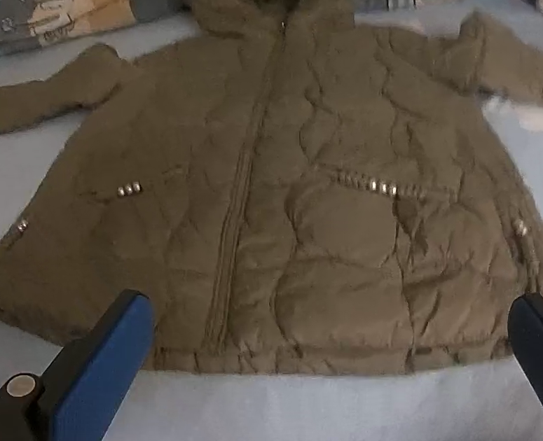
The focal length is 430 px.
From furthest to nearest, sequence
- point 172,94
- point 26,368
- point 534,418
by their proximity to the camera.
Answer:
point 172,94, point 26,368, point 534,418

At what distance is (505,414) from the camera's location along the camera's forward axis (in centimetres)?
25.9

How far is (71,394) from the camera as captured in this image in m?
0.08

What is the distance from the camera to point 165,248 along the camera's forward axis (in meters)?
0.36

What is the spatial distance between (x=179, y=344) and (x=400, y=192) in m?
0.23

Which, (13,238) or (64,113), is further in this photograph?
(64,113)

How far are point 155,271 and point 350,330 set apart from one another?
16.5cm

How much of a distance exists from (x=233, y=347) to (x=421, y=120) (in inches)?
12.35

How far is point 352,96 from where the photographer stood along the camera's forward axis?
49.3cm

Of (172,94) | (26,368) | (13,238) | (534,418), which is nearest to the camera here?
(534,418)

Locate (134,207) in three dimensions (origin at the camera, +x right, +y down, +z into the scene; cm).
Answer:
(-13.2, -1.0, 40.2)

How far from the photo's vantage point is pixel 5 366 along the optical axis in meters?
0.33

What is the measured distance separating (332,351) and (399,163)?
7.88 inches

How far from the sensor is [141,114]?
52.1cm

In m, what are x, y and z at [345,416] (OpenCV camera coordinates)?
(0.048, 0.143, 0.285)

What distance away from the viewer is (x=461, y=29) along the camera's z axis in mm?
525

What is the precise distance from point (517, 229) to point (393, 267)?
0.12 metres

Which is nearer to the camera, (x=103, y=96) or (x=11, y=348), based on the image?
(x=11, y=348)

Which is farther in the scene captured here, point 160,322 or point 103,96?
point 103,96

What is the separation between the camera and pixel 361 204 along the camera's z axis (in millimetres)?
367

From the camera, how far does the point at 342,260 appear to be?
32.9 cm

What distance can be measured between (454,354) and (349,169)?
0.20 meters

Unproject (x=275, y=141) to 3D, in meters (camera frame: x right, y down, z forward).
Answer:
(0.003, -0.083, 0.447)
